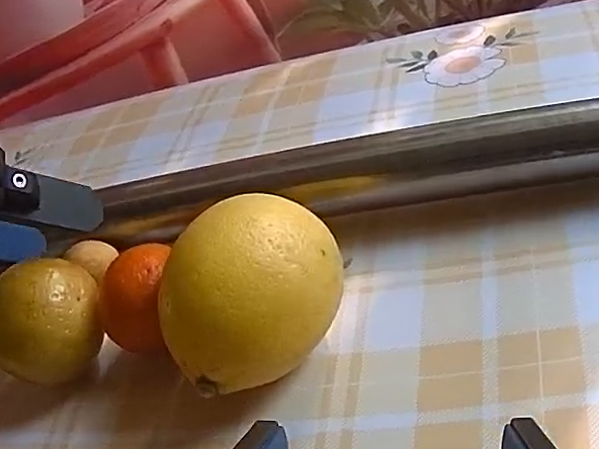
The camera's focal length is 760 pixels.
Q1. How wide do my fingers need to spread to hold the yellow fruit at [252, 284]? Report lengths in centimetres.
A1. Something like 6.0cm.

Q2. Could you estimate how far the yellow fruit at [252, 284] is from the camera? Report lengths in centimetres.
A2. The depth is 20.9cm.

